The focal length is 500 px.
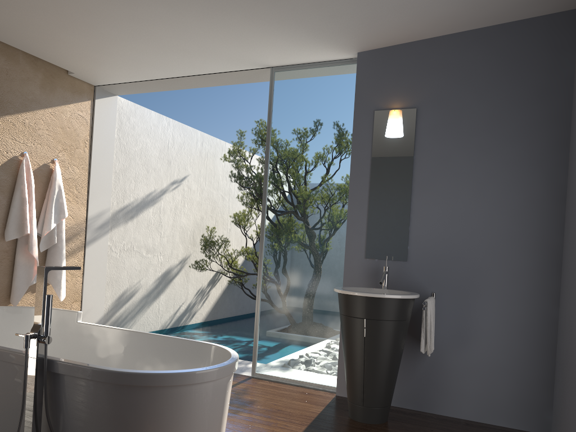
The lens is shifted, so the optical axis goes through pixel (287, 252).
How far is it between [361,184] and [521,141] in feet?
4.19

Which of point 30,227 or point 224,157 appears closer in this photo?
point 30,227

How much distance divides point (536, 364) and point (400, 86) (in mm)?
2455

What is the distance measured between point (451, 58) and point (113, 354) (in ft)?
11.3

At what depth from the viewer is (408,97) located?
415 centimetres

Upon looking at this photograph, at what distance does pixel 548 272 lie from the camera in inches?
145

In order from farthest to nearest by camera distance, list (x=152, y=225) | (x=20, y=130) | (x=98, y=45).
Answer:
1. (x=152, y=225)
2. (x=20, y=130)
3. (x=98, y=45)

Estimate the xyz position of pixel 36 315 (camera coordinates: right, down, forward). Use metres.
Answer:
(-1.22, 0.31, 2.42)

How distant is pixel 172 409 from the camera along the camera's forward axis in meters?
2.35

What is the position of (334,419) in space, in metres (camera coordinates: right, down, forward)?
(0.35, 1.25, 3.72)

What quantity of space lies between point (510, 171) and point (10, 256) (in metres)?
4.63

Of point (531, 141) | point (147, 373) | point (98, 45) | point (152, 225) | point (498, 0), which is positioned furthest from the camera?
point (152, 225)

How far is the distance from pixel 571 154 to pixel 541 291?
3.30 ft

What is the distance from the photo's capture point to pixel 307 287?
4610 millimetres

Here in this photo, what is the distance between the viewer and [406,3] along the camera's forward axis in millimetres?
3548

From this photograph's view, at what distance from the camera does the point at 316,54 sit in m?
4.42

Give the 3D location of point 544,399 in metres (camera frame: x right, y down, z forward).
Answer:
(1.90, 1.09, 3.68)

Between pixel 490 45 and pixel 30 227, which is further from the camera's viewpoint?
pixel 30 227

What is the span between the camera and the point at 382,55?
4.25 meters

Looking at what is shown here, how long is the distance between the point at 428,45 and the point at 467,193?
1277 millimetres

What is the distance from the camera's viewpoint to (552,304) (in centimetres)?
368

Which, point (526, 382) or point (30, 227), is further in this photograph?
point (30, 227)

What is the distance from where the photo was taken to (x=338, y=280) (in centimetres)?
449
